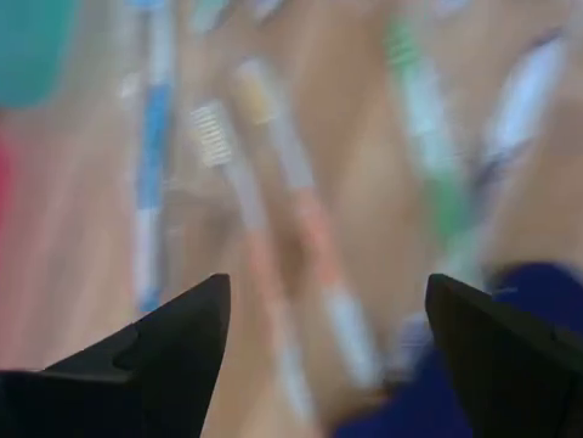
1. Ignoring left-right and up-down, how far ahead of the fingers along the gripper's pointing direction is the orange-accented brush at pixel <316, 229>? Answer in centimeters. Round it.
9
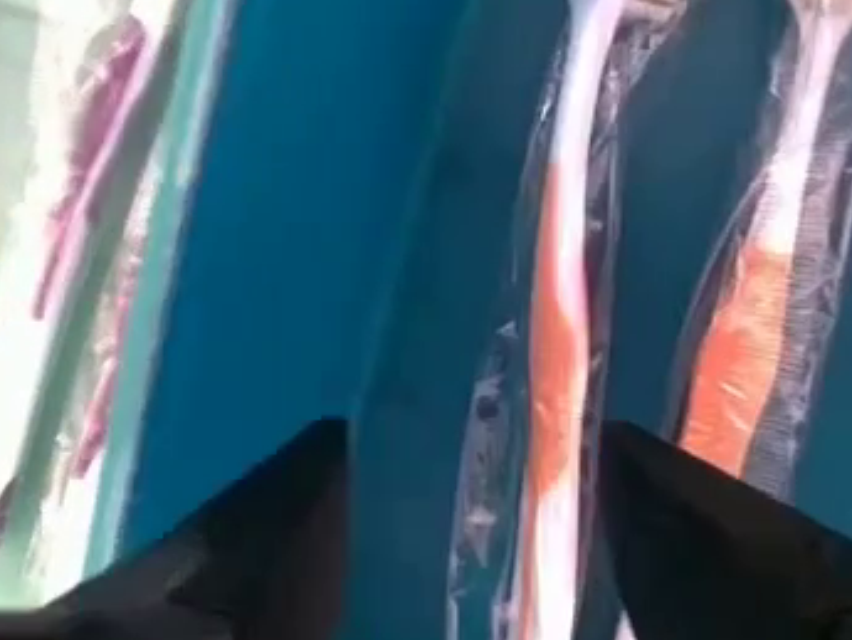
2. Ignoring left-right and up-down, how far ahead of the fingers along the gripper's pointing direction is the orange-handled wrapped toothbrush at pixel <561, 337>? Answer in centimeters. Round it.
2
